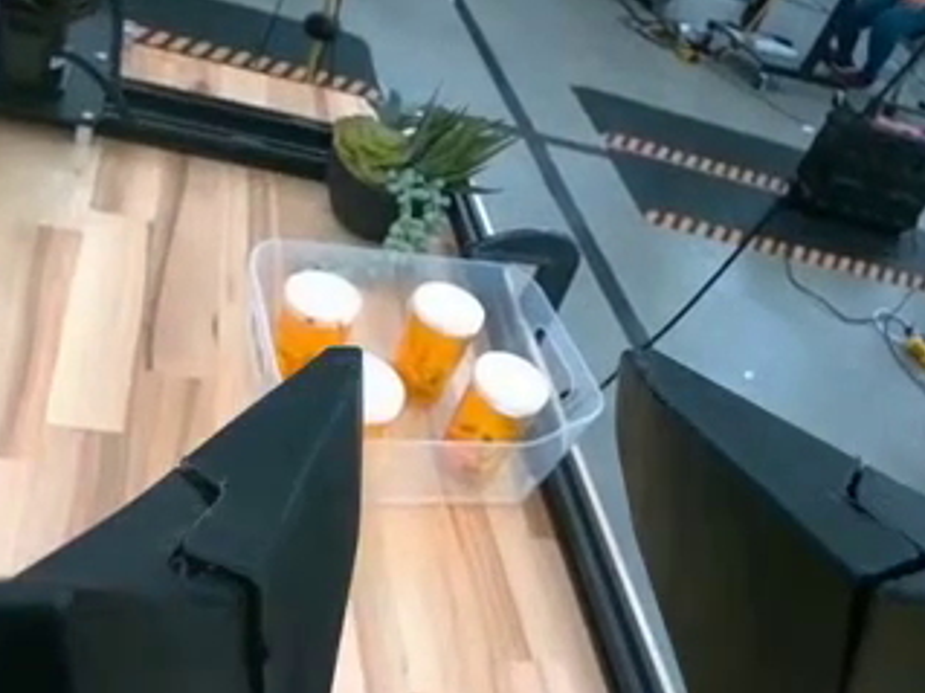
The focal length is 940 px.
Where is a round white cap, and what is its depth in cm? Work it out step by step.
Position in the image: (320, 294)
Edges: (285, 285), (357, 309)
Size in the image = √((357 - 285)² + (309 - 285)²) = 76 px
Actual size ≈ 4.4 cm
Distance = focal length · actual size / size in the image = 940 · 4.4 / 76 = 54.4 cm
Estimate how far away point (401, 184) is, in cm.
71.2
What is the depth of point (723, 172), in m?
3.590
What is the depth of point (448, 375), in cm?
60.0
